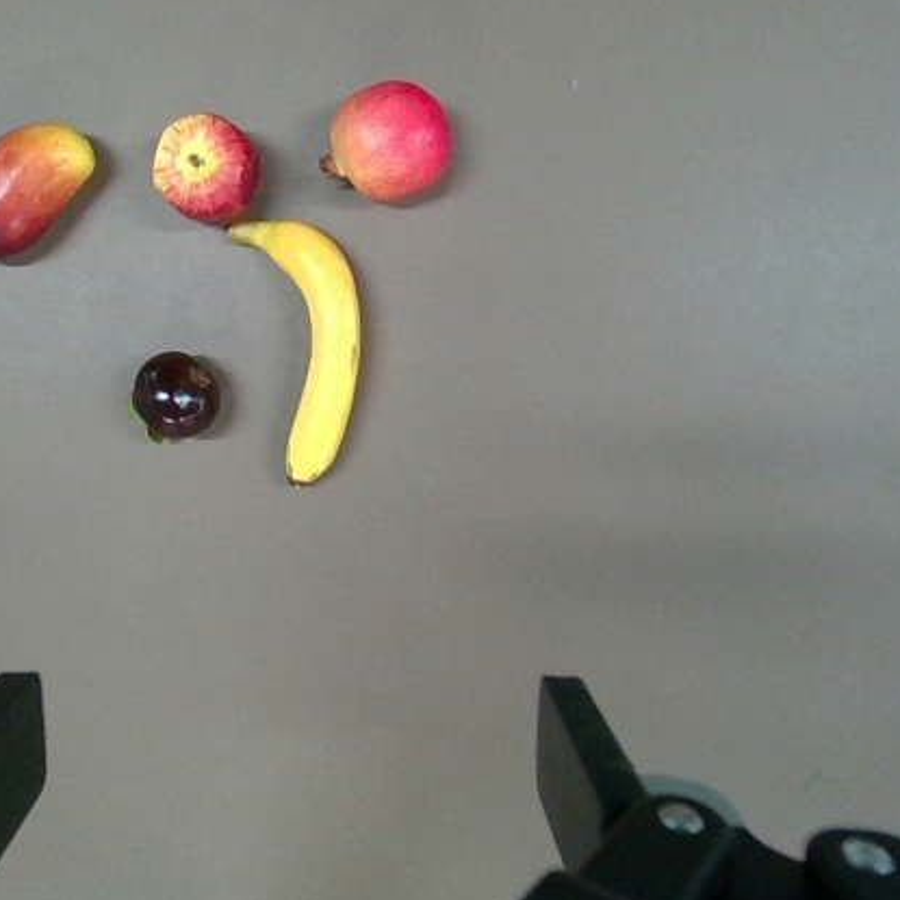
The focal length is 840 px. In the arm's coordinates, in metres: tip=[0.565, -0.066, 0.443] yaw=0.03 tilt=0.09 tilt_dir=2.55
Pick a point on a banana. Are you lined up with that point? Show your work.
Banana: at (304, 252)
Spot straight below the gripper: (375, 465)
Error right in the image ≈ -0.044 m
Error up in the image ≈ 0.149 m
Image right, in the arm's axes = (cos(yaw), sin(yaw)) = (cos(0.03), sin(0.03)) = (1.000, 0.030)
Image up, in the arm's axes = (-sin(yaw), cos(yaw)) = (-0.030, 1.000)
Move = error right × image right + error up × image up = -0.044 × (1.000, 0.030) + 0.149 × (-0.030, 1.000) = (-0.048, 0.148) m
Goal = tip + move = (0.565, -0.066) + (-0.048, 0.148) = (0.517, 0.082) m
Distance to move = √((-0.048)² + 0.148²) = 0.156 m
Lined up (within 0.02 m)? 0.156 ≥ 0.02, so no
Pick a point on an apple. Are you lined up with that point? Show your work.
Apple: at (209, 159)
Spot straight below the gripper: (375, 465)
Error right in the image ≈ -0.100 m
Error up in the image ≈ 0.206 m
Image right, in the arm's axes = (cos(yaw), sin(yaw)) = (cos(0.03), sin(0.03)) = (1.000, 0.030)
Image up, in the arm's axes = (-sin(yaw), cos(yaw)) = (-0.030, 1.000)
Move = error right × image right + error up × image up = -0.100 × (1.000, 0.030) + 0.206 × (-0.030, 1.000) = (-0.106, 0.203) m
Goal = tip + move = (0.565, -0.066) + (-0.106, 0.203) = (0.459, 0.137) m
Distance to move = √((-0.106)² + 0.203²) = 0.229 m
Lined up (within 0.02 m)? 0.229 ≥ 0.02, so no
